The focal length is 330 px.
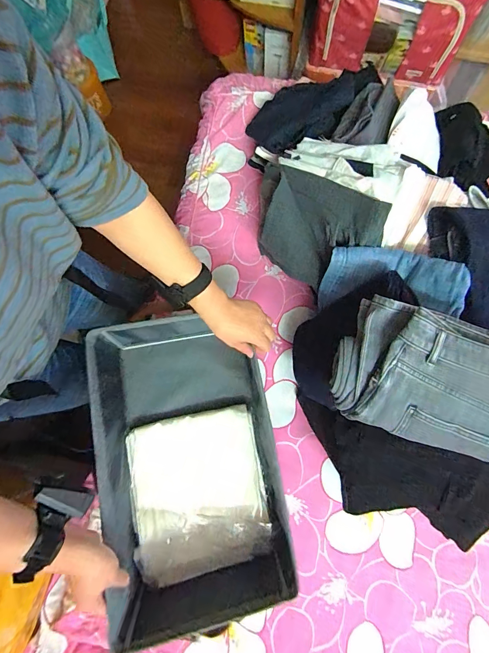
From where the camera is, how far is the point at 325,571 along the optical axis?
705 mm

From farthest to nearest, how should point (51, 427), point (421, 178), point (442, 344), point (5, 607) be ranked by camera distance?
point (51, 427) > point (5, 607) > point (421, 178) > point (442, 344)

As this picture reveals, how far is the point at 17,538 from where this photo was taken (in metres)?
0.422

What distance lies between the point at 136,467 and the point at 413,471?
508 mm

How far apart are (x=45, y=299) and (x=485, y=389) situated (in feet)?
1.757

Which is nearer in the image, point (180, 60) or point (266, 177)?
point (266, 177)

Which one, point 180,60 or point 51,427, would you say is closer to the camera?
point 51,427

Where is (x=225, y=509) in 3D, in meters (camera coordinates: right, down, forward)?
(-0.030, 0.352, 0.679)

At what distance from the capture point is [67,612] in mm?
720

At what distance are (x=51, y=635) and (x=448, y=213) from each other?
43.57 inches

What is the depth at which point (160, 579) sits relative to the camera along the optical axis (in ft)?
2.120

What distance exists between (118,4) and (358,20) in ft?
5.284

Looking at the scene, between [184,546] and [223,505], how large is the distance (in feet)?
0.316

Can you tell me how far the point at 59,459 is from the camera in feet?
2.948

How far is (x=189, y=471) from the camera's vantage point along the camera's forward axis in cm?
69.8

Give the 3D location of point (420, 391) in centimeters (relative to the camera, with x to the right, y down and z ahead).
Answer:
(24.0, 8.6, 43.3)

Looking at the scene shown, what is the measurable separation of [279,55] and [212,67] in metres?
0.458

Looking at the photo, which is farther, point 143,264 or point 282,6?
point 282,6

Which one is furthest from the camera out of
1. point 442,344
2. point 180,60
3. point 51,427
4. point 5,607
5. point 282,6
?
point 180,60

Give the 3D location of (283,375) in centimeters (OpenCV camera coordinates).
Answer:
(9.5, 10.7, 76.5)

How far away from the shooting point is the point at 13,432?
2.750 ft

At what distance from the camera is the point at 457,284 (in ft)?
1.691

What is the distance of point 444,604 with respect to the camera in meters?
0.661
